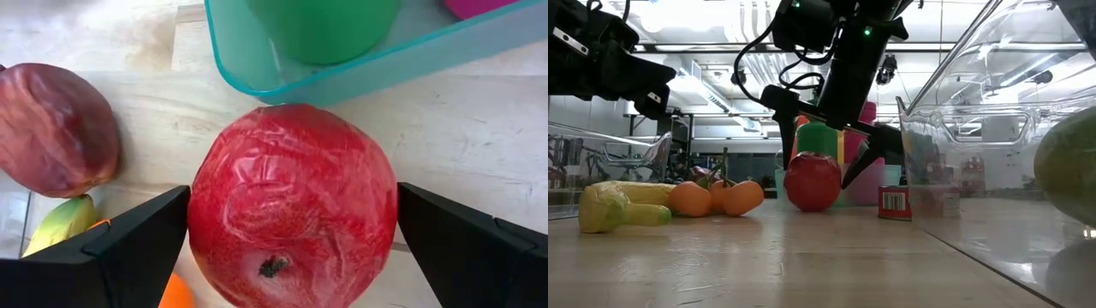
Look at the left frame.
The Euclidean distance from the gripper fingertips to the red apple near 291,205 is 37 millimeters.
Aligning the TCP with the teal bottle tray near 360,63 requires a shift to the right.
